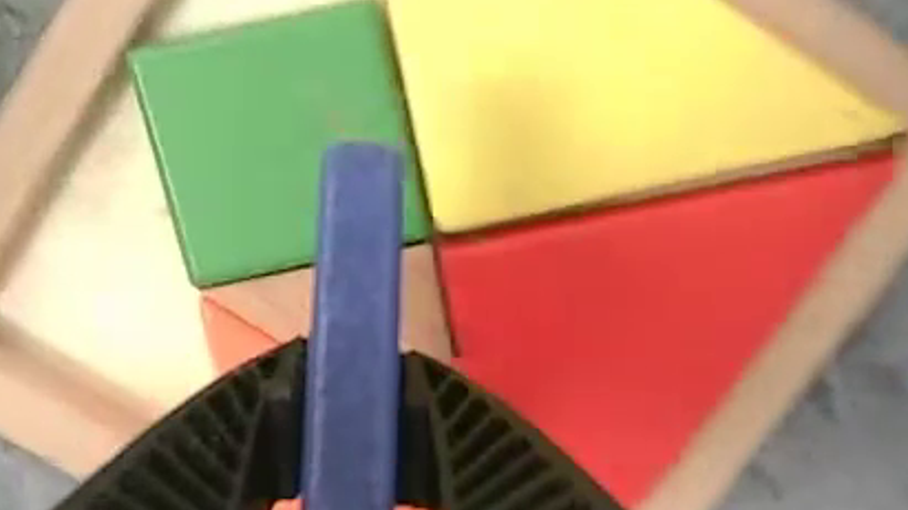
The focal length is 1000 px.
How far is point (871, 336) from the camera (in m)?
0.162
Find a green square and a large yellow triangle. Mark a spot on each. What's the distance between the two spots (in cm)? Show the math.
Green square: pixel (244, 126), depth ≈ 14.9 cm
Large yellow triangle: pixel (575, 43), depth ≈ 14.6 cm
Difference across the image ≈ 5.0 cm
Depth difference = 14.9 - 14.6 = 0.3 cm
Total distance = √(difference across the image² + depth difference²) = √(5.0² + 0.3²) = 5.0 cm
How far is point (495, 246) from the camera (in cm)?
15.0
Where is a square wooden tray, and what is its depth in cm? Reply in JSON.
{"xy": [89, 18], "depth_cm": 14.5}
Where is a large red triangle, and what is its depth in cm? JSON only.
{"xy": [639, 305], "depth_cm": 15.2}
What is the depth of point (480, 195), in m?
0.149
